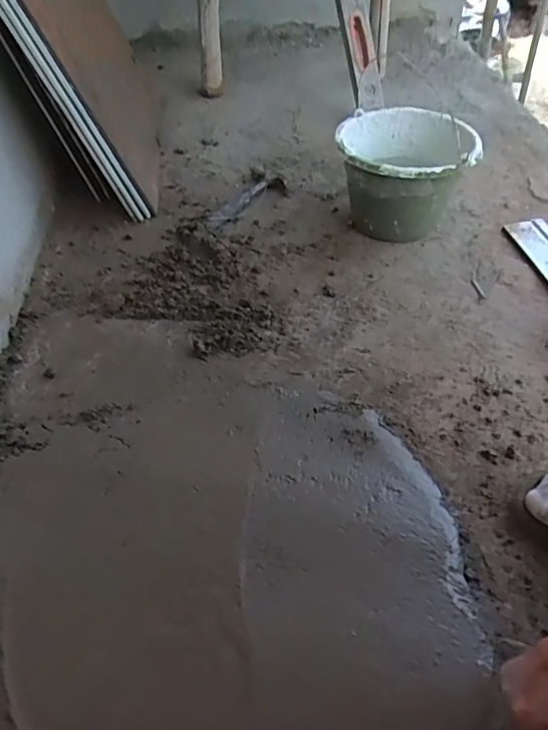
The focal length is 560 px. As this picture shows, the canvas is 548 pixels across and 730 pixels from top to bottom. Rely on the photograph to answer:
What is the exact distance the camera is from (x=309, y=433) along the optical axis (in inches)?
27.86

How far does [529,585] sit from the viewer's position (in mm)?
573

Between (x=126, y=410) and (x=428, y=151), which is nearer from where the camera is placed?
(x=126, y=410)

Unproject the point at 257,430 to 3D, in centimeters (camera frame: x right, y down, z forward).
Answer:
(-2.1, 8.3, 71.2)

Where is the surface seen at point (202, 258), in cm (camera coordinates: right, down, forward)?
(-12.5, -18.7, 98.5)

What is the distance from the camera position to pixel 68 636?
21.64 inches

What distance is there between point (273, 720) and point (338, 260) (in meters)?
0.702

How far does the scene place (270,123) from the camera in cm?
139.0

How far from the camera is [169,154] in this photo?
1304 mm

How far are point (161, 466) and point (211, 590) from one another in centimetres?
16.5

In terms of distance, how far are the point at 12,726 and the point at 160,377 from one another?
0.439 m

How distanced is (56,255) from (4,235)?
0.124 metres

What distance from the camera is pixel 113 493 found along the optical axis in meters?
0.657

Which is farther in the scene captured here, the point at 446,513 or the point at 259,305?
the point at 259,305

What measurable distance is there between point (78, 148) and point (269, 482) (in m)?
0.794

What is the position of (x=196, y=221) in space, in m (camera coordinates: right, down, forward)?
(-0.146, -0.270, 1.056)

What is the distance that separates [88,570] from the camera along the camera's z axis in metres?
0.594

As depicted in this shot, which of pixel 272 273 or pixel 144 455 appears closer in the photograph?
pixel 144 455

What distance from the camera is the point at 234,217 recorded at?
42.67 inches

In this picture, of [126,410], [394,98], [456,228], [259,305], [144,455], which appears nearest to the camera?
[144,455]

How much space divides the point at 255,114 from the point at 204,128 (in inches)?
5.33

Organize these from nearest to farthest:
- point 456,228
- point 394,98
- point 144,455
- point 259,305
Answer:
point 144,455, point 259,305, point 456,228, point 394,98

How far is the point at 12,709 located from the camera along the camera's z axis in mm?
507
